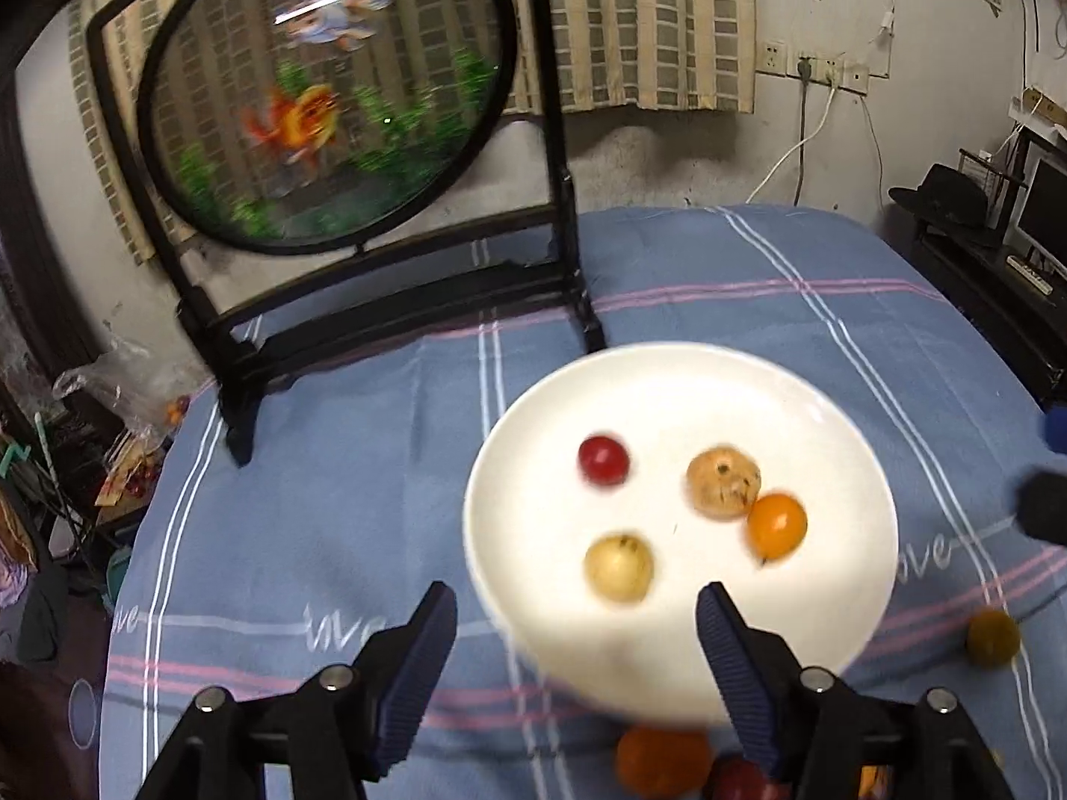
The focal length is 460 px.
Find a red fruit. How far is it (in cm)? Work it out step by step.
Location: (601, 456)
Endpoints: (578, 460), (629, 460)
Apparent size = 629 - 578 = 51 px
Actual size ≈ 3.1 cm
Depth = focal length × actual size / apparent size = 460 × 3.1 / 51 = 28.0 cm
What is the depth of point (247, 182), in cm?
23.0
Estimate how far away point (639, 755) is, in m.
0.172
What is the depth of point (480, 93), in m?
0.243
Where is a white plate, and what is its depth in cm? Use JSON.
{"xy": [672, 401], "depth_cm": 31.7}
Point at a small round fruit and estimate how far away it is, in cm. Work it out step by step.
Location: (618, 567)
Endpoints: (584, 567), (654, 567)
Apparent size = 654 - 584 = 70 px
Actual size ≈ 3.5 cm
Depth = focal length × actual size / apparent size = 460 × 3.5 / 70 = 23.0 cm
